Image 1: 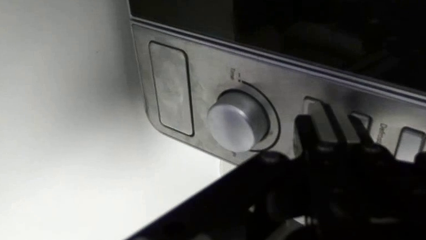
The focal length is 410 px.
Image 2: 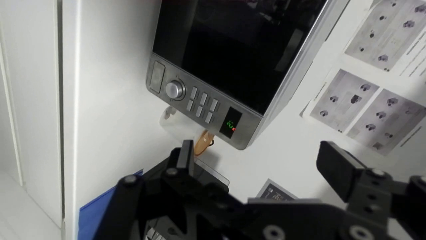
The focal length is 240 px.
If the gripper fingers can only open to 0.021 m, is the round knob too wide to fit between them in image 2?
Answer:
yes
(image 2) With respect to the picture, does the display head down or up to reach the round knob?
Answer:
up
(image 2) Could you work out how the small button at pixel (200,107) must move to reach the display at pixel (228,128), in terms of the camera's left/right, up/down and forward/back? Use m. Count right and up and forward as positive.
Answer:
(+0.05, -0.03, -0.02)
